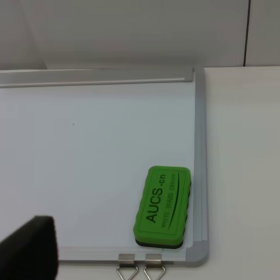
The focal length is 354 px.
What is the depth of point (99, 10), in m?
0.588
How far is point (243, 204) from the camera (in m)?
0.442
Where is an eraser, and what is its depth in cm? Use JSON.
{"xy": [161, 208], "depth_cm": 42.2}
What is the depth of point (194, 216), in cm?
43.4
